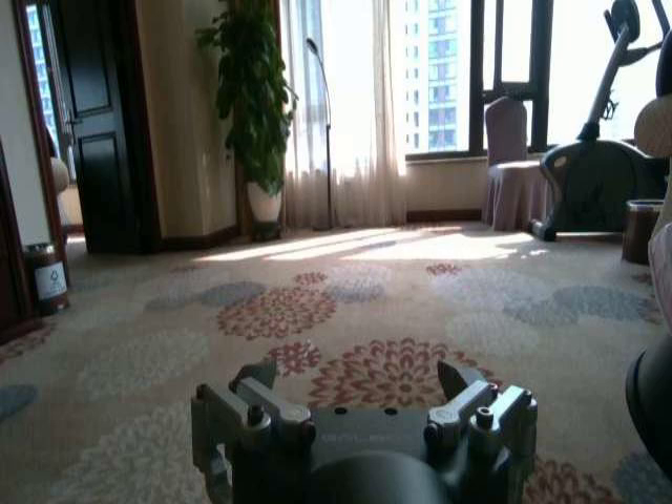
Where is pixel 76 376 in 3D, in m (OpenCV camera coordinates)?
(-0.929, 0.324, 1.188)

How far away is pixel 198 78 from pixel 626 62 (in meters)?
3.337

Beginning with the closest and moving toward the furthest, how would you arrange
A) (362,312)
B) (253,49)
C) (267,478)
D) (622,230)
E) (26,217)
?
(267,478) → (362,312) → (26,217) → (622,230) → (253,49)

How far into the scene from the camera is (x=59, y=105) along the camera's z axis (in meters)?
4.036

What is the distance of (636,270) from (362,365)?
65.77 inches

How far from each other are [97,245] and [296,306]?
2498mm

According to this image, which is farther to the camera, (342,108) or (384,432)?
(342,108)

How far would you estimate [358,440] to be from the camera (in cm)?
12.2

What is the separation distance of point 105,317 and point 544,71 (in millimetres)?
3888

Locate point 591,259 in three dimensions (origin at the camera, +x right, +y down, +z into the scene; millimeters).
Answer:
(1497, 29, 2018)

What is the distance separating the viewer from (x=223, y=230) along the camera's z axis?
327.1 centimetres

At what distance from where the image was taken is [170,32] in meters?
2.792

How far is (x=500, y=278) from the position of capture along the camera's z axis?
6.006ft

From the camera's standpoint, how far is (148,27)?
9.172 feet

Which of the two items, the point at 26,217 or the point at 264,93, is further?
the point at 264,93

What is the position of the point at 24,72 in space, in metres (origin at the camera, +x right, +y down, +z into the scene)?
(-1.827, -0.781, 1.970)

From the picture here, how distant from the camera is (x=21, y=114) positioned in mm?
1952

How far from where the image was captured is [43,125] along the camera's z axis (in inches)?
80.02

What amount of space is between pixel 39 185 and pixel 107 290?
0.610m

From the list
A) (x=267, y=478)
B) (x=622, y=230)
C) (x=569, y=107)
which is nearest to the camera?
(x=267, y=478)

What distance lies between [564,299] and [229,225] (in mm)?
2835

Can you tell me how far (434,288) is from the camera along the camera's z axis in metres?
1.758

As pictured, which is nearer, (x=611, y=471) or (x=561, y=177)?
(x=611, y=471)
